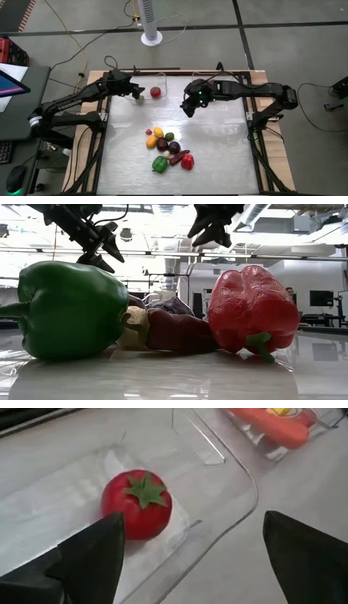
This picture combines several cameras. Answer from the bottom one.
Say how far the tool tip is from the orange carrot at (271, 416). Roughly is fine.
14 in.
